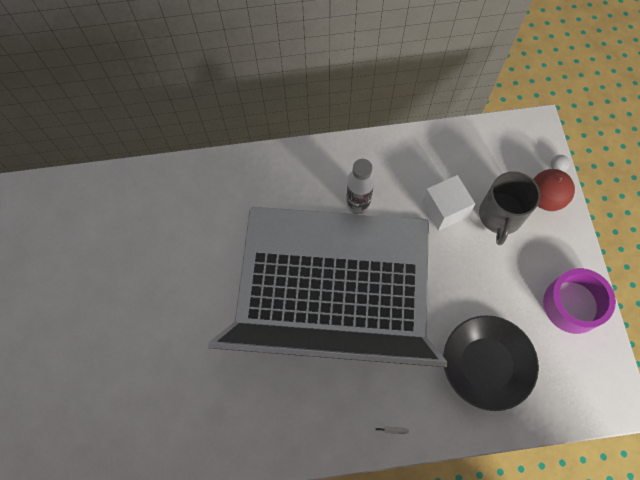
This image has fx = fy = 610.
**Distance of the cube @ (x=448, y=202) from the lens?**
98.7 cm.

**is the plate @ (x=491, y=363) further away than 40 cm from cam**
Yes.

**Depth order question: does pixel (x=407, y=362) come after pixel (x=310, y=328) going away from the camera?**
No.

**How far is the ball @ (x=560, y=162) from me, looking through this camera?**
104.1 cm.

**Which is at a greater distance from the camera, pixel (x=341, y=226) or pixel (x=622, y=54)?**
Pixel (x=622, y=54).

**What's the distance to pixel (x=450, y=220) from the camera position?**
100.8 cm.

**What's the depth to pixel (x=623, y=40)?**
203.7 cm.

**From the viewpoint of this shot, is pixel (x=515, y=207) under 200 cm away?**
Yes.

